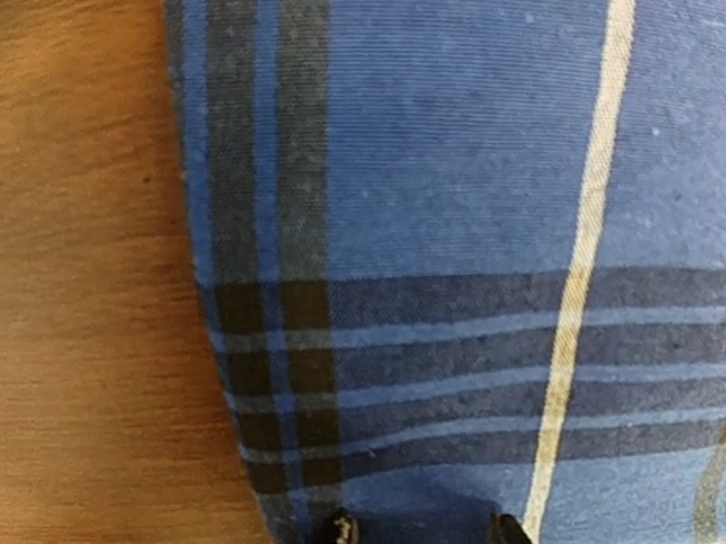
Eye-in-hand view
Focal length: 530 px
Please report the distance between the lens and pixel (689, 273).
Answer:
79 millimetres
Tell me the distance between the camera and pixel (71, 204).
Answer:
70 millimetres
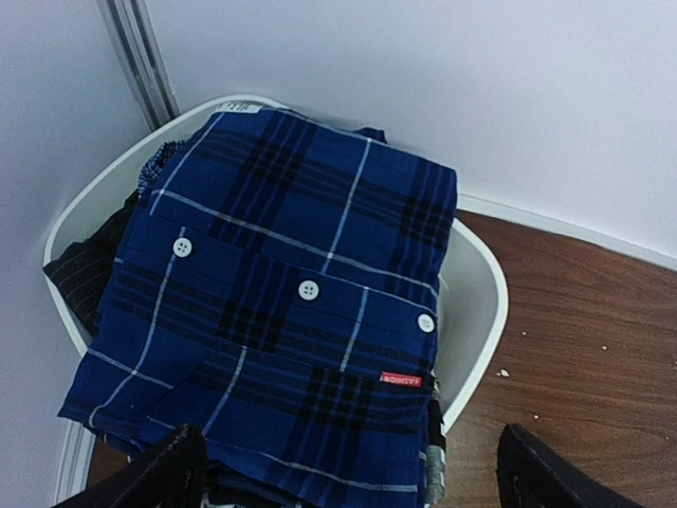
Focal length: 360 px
Please report the distance between the lens and pixel (416, 59).
Answer:
270 millimetres
Tell me the distance between the camera and pixel (109, 46).
Answer:
247 millimetres
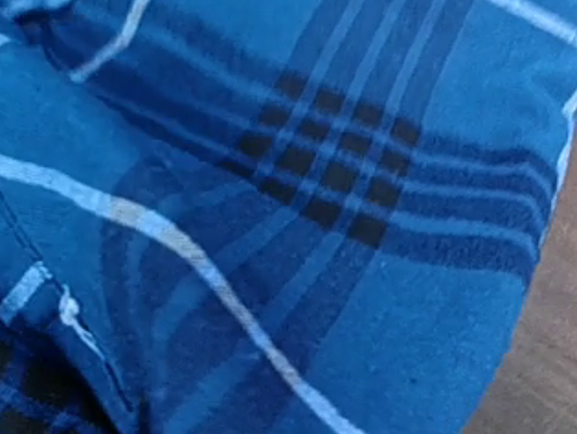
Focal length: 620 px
Please report the distance between the lens and pixel (258, 100).
Answer:
140 millimetres
Tell me the distance between the camera and pixel (39, 219).
Answer:
114 millimetres
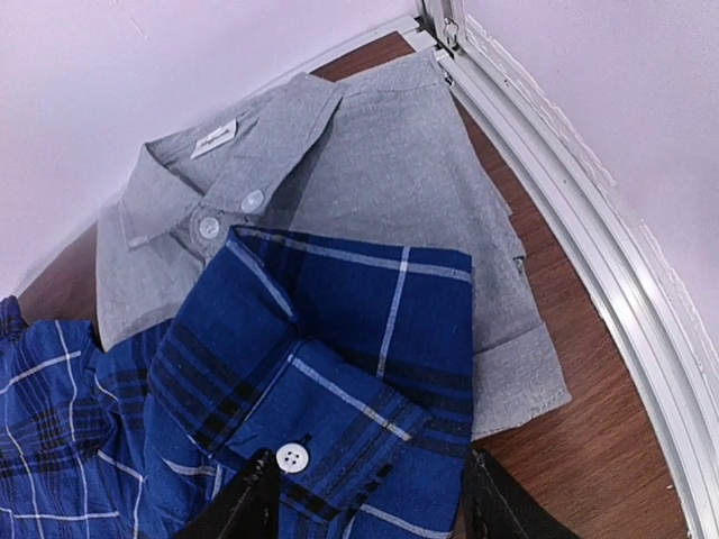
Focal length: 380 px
Please report the distance between the lens and pixel (408, 90).
Answer:
200 millimetres
Tell me the distance between the camera and pixel (533, 504).
Answer:
61 millimetres
